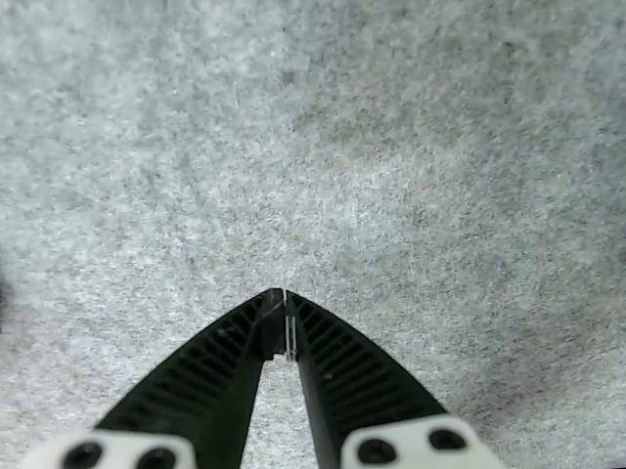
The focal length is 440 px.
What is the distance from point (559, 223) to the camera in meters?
0.175

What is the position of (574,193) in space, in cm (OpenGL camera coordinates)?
(10.2, 1.3, -16.7)

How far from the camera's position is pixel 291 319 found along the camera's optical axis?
117 millimetres

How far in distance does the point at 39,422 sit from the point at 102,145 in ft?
0.521

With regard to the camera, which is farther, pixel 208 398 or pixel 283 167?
pixel 283 167

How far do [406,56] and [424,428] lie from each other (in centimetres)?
10.4

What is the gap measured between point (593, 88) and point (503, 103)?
0.029 meters

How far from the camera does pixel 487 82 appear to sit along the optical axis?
14.0 cm

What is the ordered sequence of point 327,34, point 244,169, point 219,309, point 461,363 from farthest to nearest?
point 461,363 → point 219,309 → point 244,169 → point 327,34

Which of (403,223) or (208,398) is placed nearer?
(208,398)

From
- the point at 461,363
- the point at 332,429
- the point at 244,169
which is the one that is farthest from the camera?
the point at 461,363

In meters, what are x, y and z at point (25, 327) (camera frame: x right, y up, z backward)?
(-0.115, -0.041, -0.186)

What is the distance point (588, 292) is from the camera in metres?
0.198

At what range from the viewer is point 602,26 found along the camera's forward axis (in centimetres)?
13.3

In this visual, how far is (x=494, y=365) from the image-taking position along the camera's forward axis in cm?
22.2

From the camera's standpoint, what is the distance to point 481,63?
0.137 metres

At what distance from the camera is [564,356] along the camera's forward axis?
0.727 feet

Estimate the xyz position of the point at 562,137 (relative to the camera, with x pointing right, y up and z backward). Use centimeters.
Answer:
(9.0, 3.1, -15.3)

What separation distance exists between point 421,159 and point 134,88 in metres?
0.095

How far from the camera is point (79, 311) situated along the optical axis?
183 mm

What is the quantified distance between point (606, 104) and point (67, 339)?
22.4 cm

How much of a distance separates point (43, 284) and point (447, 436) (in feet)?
0.523

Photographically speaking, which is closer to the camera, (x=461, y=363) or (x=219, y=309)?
(x=219, y=309)
